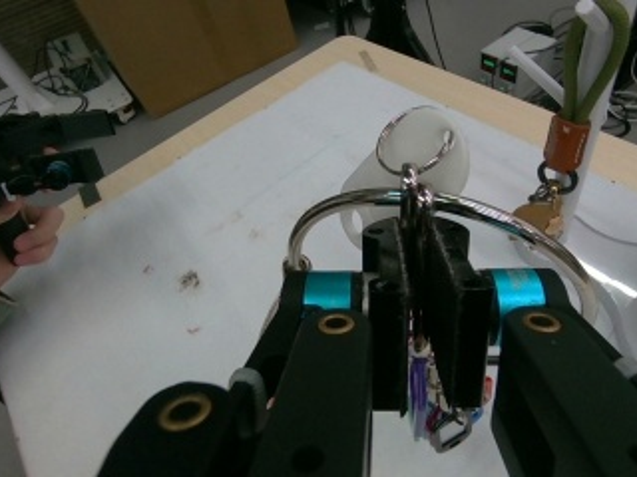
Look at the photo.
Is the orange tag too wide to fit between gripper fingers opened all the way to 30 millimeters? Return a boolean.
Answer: false
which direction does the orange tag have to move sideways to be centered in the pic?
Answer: left
